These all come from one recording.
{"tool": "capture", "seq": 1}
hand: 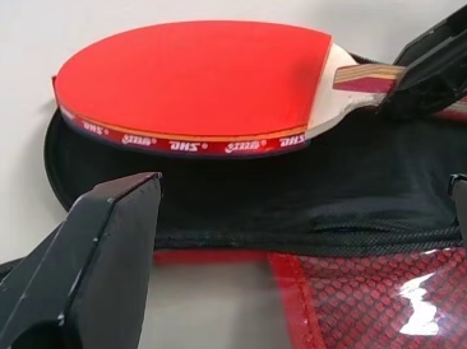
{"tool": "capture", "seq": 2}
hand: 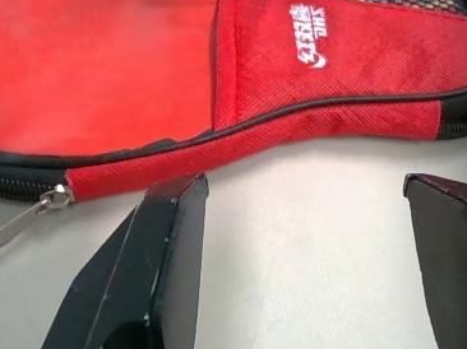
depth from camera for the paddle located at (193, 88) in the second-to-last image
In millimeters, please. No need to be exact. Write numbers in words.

two hundred forty millimetres

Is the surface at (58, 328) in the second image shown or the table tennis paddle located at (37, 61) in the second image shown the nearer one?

the surface at (58, 328) in the second image shown

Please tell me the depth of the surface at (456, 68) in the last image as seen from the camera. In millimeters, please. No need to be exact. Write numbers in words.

two hundred fourteen millimetres

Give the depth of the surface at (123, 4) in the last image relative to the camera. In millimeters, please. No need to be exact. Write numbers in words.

two hundred twenty-seven millimetres

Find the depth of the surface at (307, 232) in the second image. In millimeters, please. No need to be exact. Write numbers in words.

one hundred eighty-four millimetres

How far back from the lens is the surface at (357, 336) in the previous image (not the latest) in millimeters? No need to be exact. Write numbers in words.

one hundred seventy-seven millimetres

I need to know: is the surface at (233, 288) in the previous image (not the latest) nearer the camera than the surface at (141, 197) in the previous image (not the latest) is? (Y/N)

N

